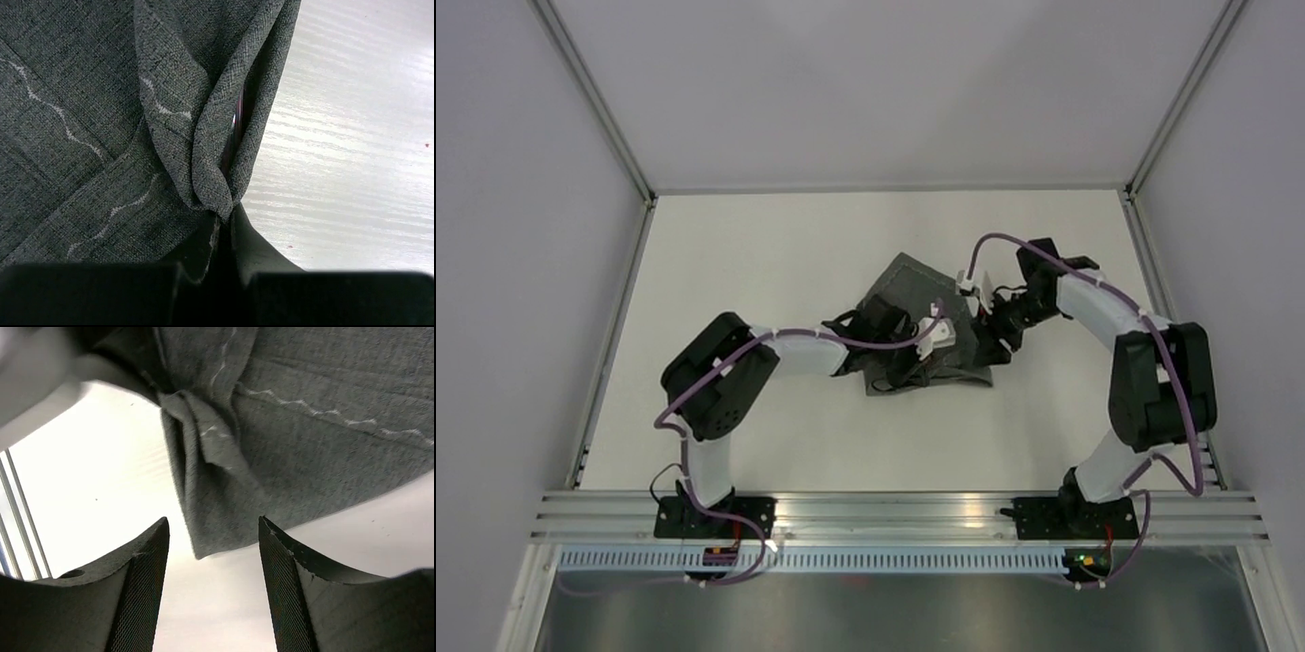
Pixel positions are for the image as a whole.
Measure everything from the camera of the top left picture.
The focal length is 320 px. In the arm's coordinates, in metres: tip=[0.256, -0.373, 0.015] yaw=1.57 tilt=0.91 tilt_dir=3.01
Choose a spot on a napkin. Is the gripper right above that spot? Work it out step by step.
Napkin: pixel (88, 72)
Spot straight below the gripper: (222, 207)
Gap right in the picture: about -0.062 m
Gap up in the picture: about 0.062 m
Picture right, in the arm's axes = (cos(yaw), sin(yaw)) = (cos(1.57), sin(1.57)) = (0.001, 1.000)
Picture up, in the arm's axes = (-sin(yaw), cos(yaw)) = (-1.000, 0.001)
Move = gap right * picture right + gap up * picture up = -0.062 * (0.001, 1.000) + 0.062 * (-1.000, 0.001) = (-0.062, -0.062) m
New position = tip + move = (0.256, -0.373) + (-0.062, -0.062) = (0.194, -0.435) m
Length of the move = sqrt((-0.062)^2 + (-0.062)^2) = 0.088 m
Lined up (within 0.02 m)? 0.088 >= 0.02, so no
